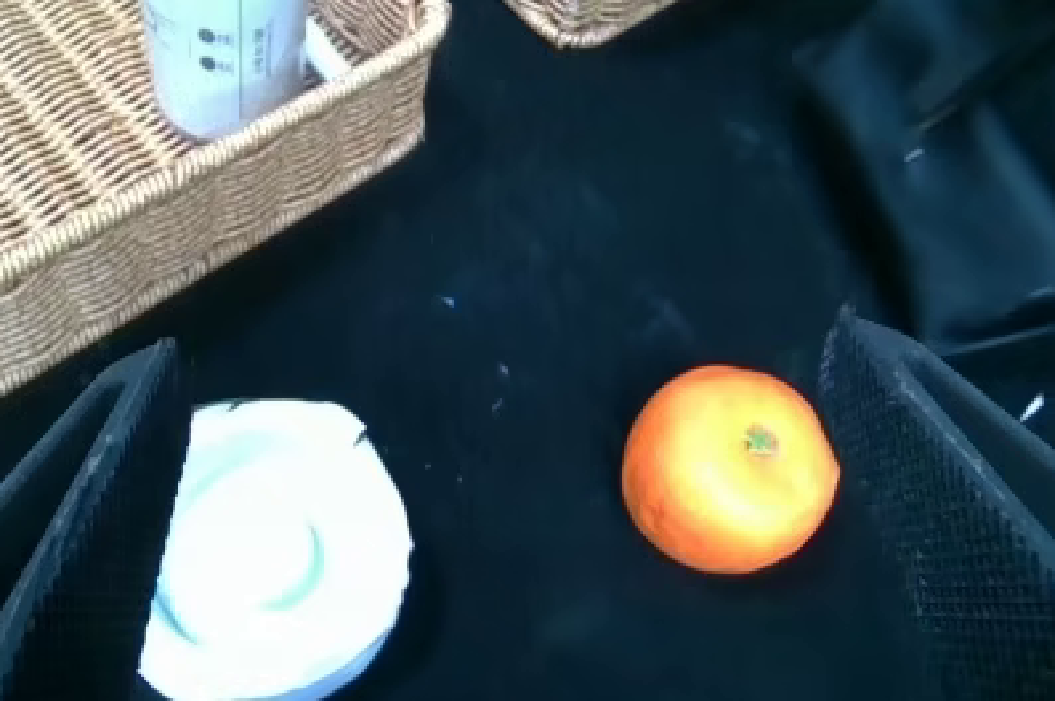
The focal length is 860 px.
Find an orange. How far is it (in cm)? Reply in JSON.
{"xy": [732, 471], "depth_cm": 29.2}
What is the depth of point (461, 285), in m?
0.365
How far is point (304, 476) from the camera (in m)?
0.290
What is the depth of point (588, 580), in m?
0.316
